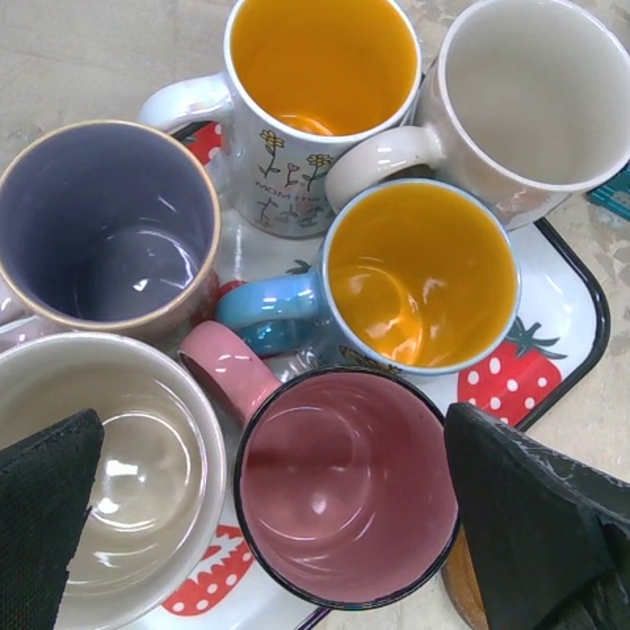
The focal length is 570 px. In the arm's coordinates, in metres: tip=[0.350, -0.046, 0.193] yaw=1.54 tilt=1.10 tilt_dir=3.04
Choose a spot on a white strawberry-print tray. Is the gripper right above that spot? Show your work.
White strawberry-print tray: pixel (230, 597)
Where the gripper would land: (259, 432)
Offset right in the image: about -0.005 m
Offset up in the image: about -0.078 m
Image right, in the arm's axes = (cos(yaw), sin(yaw)) = (cos(1.54), sin(1.54)) = (0.031, 1.000)
Image up, in the arm's axes = (-sin(yaw), cos(yaw)) = (-1.000, 0.031)
Move = offset right * image right + offset up * image up = -0.005 * (0.031, 1.000) + (-0.078) * (-1.000, 0.031) = (0.078, -0.007) m
Target = tip + move = (0.350, -0.046) + (0.078, -0.007) = (0.428, -0.053) m
Length of the move = sqrt(0.078^2 + (-0.007)^2) = 0.078 m
Lined up (within 0.02 m)? 0.078 >= 0.02, so no
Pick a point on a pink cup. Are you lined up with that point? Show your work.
Pink cup: pixel (341, 484)
Where the gripper would land: (259, 432)
Offset right in the image: about 0.053 m
Offset up in the image: about -0.020 m
Image right, in the arm's axes = (cos(yaw), sin(yaw)) = (cos(1.54), sin(1.54)) = (0.031, 1.000)
Image up, in the arm's axes = (-sin(yaw), cos(yaw)) = (-1.000, 0.031)
Move = offset right * image right + offset up * image up = 0.053 * (0.031, 1.000) + (-0.020) * (-1.000, 0.031) = (0.022, 0.052) m
Target = tip + move = (0.350, -0.046) + (0.022, 0.052) = (0.372, 0.006) m
Length of the move = sqrt(0.022^2 + 0.052^2) = 0.056 m
Lined up (within 0.02 m)? 0.056 >= 0.02, so no
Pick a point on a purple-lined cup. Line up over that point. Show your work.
Purple-lined cup: pixel (106, 206)
Where the gripper would land: (259, 432)
Offset right in the image: about -0.075 m
Offset up in the image: about 0.113 m
Image right, in the arm's axes = (cos(yaw), sin(yaw)) = (cos(1.54), sin(1.54)) = (0.031, 1.000)
Image up, in the arm's axes = (-sin(yaw), cos(yaw)) = (-1.000, 0.031)
Move = offset right * image right + offset up * image up = -0.075 * (0.031, 1.000) + 0.113 * (-1.000, 0.031) = (-0.115, -0.071) m
Target = tip + move = (0.350, -0.046) + (-0.115, -0.071) = (0.235, -0.117) m
Length of the move = sqrt((-0.115)^2 + (-0.071)^2) = 0.135 m
Lined up to begin with (within 0.02 m)? 0.135 >= 0.02, so no
